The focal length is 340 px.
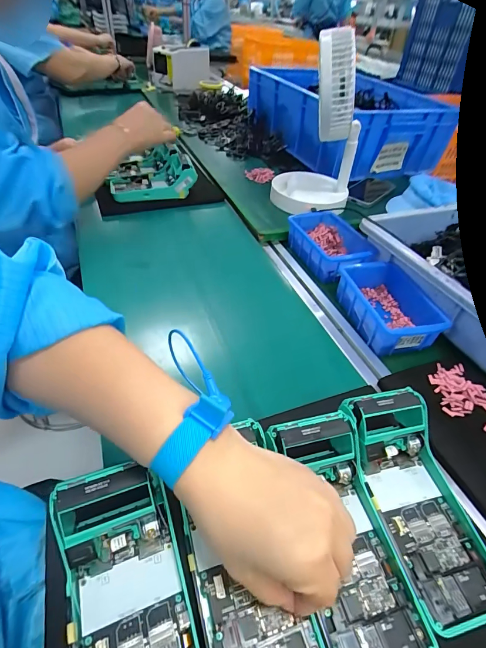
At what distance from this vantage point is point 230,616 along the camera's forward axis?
23.7 cm

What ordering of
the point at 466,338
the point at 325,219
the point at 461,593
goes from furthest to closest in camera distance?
the point at 325,219 > the point at 466,338 > the point at 461,593

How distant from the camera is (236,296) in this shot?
2.790 feet

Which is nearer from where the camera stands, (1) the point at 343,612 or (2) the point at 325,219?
(1) the point at 343,612

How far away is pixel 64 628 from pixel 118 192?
0.66 m

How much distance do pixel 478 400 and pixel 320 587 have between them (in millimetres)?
304

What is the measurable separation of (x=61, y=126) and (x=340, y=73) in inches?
45.02

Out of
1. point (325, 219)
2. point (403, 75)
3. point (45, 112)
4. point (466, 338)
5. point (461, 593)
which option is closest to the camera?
point (461, 593)

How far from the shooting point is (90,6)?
2066 mm

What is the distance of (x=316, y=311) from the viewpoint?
0.52 metres

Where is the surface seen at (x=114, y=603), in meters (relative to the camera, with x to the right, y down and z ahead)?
(-0.089, 0.194, 0.239)

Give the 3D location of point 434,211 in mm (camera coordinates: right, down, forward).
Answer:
(316, -187, 570)

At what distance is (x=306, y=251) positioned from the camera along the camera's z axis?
1.859ft

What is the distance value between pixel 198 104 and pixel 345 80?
675 millimetres

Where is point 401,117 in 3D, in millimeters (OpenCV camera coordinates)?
(312, -405, 677)

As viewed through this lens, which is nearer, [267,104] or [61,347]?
[61,347]

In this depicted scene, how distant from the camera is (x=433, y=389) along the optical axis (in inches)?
15.68

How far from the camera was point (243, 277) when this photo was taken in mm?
823

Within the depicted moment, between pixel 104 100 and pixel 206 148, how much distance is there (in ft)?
1.83

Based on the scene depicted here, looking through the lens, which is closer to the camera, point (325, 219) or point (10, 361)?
point (10, 361)

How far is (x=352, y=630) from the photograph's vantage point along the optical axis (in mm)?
235

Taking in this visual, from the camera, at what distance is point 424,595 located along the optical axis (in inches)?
9.86

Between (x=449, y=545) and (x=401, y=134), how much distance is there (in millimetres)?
731
